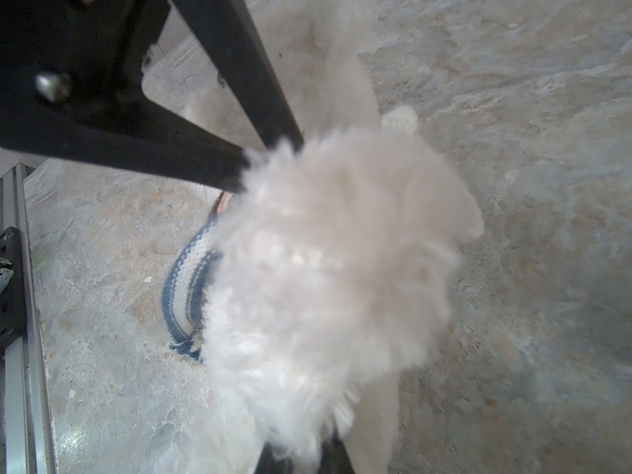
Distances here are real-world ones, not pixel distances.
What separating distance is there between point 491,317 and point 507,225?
0.198 feet

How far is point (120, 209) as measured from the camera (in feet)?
1.059

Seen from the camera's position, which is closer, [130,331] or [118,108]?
[118,108]

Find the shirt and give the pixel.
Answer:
(185, 279)

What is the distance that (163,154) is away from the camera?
68mm

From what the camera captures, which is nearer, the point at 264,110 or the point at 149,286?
the point at 264,110

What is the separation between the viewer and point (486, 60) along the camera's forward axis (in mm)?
262

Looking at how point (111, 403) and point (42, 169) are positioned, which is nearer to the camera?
point (111, 403)

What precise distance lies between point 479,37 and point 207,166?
319mm

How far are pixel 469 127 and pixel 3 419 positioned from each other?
48.5 cm

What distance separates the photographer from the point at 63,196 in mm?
383

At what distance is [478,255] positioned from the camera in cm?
18.1

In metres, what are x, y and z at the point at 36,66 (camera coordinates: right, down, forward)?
(-0.058, -0.033, 0.053)

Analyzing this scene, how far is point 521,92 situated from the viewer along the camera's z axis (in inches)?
9.23

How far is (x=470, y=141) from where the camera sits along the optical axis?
22.5cm

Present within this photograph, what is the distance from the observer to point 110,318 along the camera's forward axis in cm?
24.3

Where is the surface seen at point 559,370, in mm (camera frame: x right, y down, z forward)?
(125, 65, 143)

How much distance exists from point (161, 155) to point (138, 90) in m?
0.029
